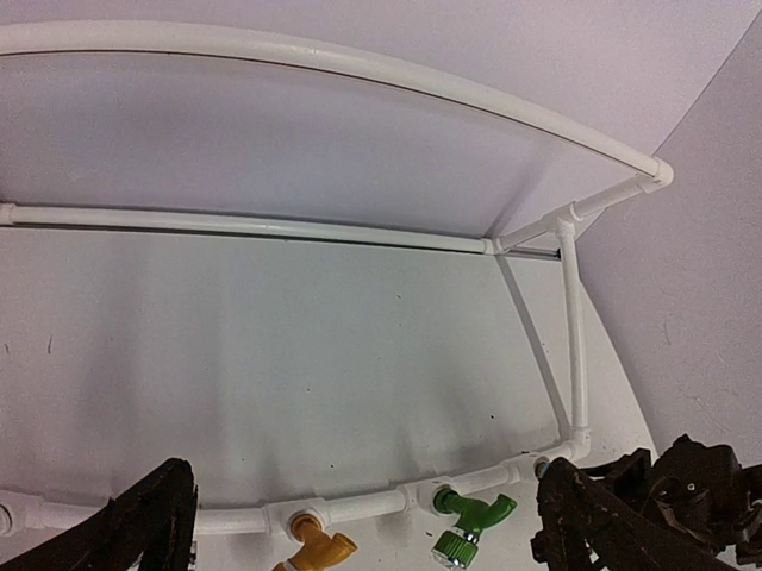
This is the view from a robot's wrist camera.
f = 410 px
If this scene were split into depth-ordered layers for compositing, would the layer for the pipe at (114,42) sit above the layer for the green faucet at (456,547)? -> yes
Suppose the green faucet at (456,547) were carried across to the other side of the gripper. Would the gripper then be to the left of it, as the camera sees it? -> no
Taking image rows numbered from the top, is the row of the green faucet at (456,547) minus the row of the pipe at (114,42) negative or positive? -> positive
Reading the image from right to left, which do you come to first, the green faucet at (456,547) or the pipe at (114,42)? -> the green faucet
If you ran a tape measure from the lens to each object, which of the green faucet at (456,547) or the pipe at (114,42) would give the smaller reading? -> the pipe
